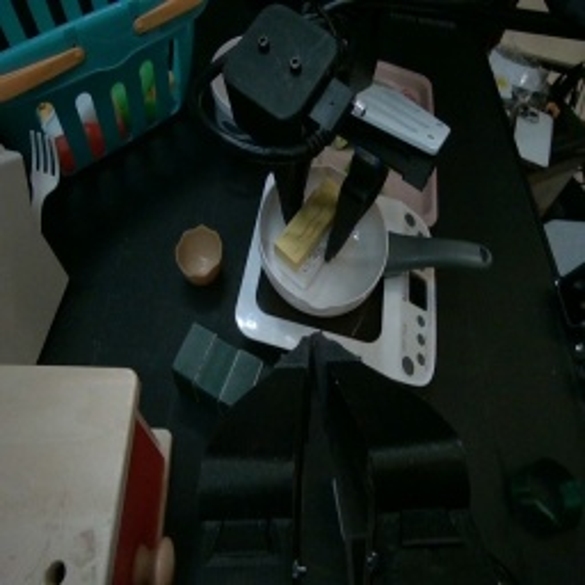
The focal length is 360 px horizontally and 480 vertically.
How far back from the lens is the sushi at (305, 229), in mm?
roughly 327 millimetres
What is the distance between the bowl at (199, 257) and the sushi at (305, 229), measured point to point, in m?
roughly 0.114 metres
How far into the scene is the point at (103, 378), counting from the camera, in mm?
roughly 203 millimetres
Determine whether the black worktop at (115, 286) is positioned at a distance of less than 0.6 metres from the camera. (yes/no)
yes
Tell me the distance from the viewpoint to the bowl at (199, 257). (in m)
roughly 0.366 metres
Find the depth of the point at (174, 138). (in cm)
roughly 43.4 centimetres
